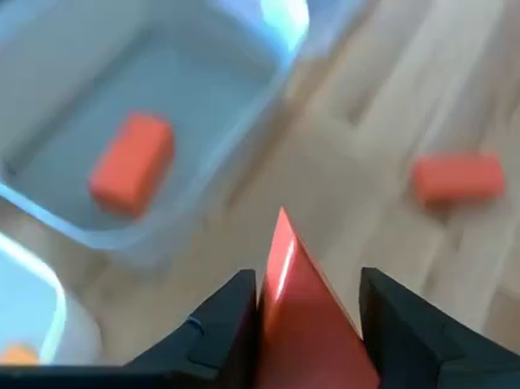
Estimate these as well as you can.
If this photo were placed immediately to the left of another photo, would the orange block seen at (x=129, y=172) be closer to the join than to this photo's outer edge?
no
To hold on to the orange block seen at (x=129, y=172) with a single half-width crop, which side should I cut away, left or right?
right
